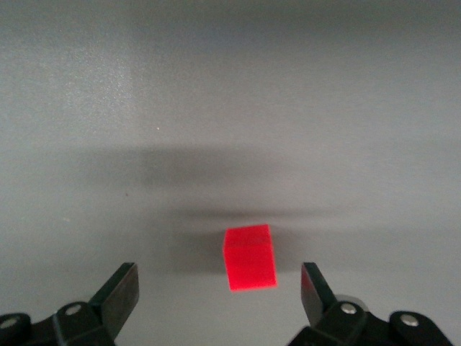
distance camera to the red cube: 8 inches
